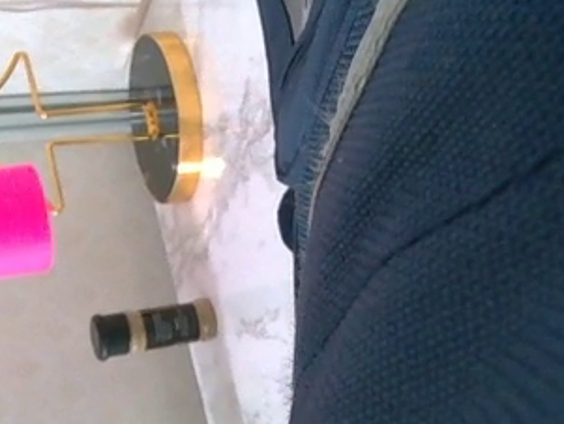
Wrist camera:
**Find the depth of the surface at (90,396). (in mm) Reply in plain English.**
The camera is 760 millimetres from the surface at (90,396).

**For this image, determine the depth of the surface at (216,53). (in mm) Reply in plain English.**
Depth: 580 millimetres.

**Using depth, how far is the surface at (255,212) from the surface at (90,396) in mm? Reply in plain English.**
About 334 millimetres.

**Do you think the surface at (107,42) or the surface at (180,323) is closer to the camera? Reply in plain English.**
Should be the surface at (180,323).

